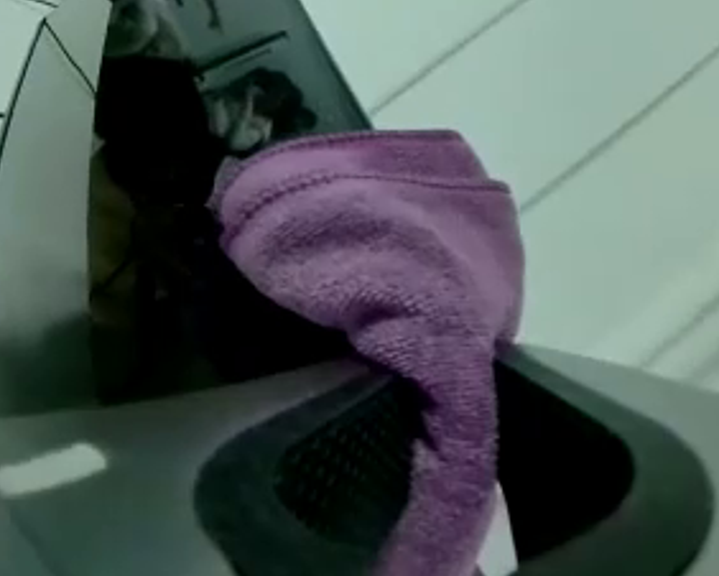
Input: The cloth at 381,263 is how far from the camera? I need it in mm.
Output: About 102 mm from the camera.
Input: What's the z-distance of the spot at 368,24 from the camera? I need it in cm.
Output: Somewhere near 65.2 cm.
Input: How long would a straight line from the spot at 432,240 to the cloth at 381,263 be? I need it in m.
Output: Close to 0.015 m.
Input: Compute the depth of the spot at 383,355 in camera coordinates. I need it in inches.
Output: About 3.8 in.
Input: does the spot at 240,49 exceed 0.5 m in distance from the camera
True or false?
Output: False.
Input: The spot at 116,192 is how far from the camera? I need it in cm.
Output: About 22.5 cm from the camera.
